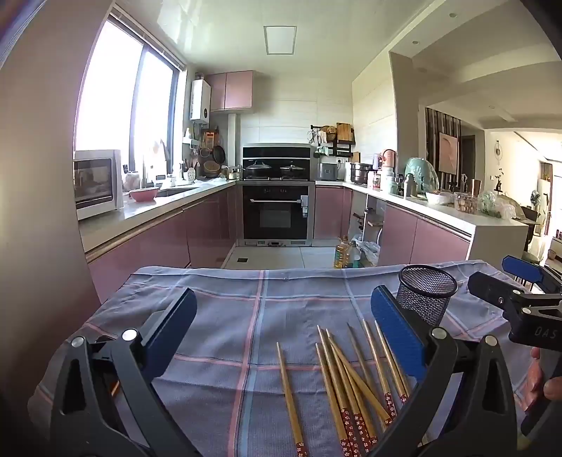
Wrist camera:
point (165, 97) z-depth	1.750 m
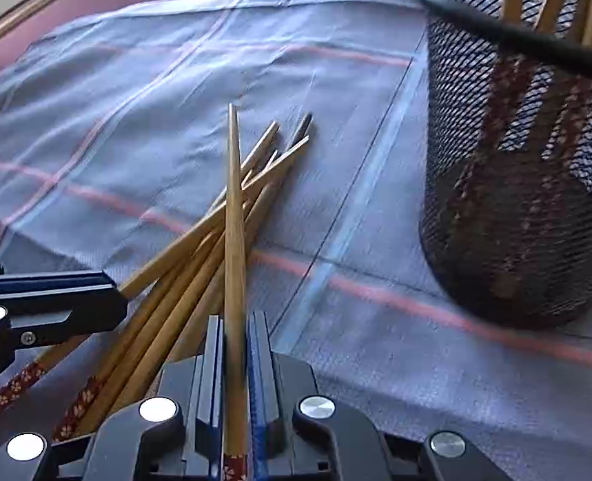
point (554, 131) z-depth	0.074 m
